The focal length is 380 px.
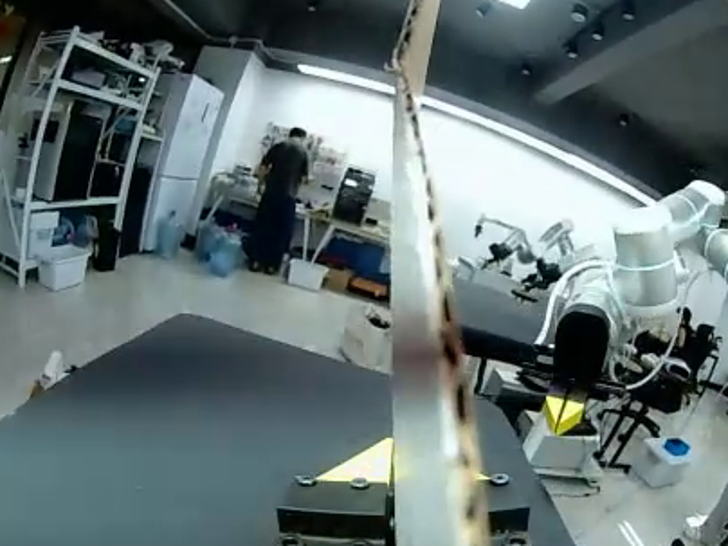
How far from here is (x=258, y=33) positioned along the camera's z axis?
4145 mm

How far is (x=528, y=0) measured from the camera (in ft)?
5.209

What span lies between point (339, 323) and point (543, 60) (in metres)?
3.569

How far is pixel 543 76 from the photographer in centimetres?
358.7

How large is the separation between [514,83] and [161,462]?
497.5 cm

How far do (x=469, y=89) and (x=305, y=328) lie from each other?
3.392 m

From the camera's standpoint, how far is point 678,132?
10.659 ft

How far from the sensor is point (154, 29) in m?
3.257

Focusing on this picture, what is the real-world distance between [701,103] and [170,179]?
5.538 m

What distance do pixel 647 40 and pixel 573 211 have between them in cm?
307.3

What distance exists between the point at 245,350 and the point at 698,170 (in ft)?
19.398

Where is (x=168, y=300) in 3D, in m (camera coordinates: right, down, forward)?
(-1.504, 0.178, 2.642)

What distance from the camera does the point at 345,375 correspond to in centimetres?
65.9

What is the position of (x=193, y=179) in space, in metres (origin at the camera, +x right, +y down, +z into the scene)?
(-2.010, -1.118, 4.075)

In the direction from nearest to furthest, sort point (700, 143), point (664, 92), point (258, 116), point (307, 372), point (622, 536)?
point (307, 372)
point (622, 536)
point (664, 92)
point (700, 143)
point (258, 116)

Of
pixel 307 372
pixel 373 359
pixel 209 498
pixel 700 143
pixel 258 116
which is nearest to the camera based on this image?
pixel 209 498

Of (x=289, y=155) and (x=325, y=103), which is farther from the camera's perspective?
(x=325, y=103)

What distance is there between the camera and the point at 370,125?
4702 mm

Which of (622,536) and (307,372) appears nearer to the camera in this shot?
(307,372)

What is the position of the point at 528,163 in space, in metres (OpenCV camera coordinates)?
(2.146, -1.505, 4.580)

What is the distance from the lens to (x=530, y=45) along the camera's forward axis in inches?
127.97

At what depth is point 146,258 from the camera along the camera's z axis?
3421mm

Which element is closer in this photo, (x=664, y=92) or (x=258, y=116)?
(x=664, y=92)
